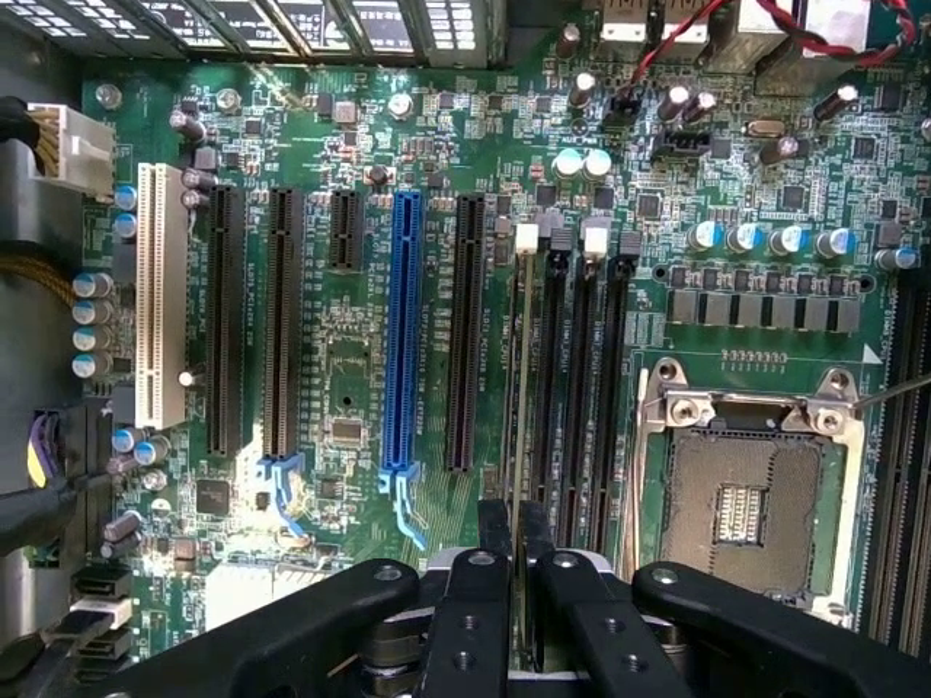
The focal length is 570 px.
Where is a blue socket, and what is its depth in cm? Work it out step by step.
Location: (405, 333)
Endpoints: (396, 473), (410, 191)
Apparent size = sqrt((410 - 396)^2 + (473 - 191)^2) = 282 px
Real size: about 8.9 cm
Distance = focal length * real size / apparent size = 570 * 8.9 / 282 = 18.0 cm
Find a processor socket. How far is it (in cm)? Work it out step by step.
Location: (742, 511)
Endpoints: (627, 480), (856, 498)
Apparent size = sqrt((856 - 627)^2 + (498 - 480)^2) = 230 px
Real size: about 7.7 cm
Distance = focal length * real size / apparent size = 570 * 7.7 / 230 = 19.1 cm
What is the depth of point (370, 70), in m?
0.185
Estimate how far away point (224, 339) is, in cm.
18.5
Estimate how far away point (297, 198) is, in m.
0.183
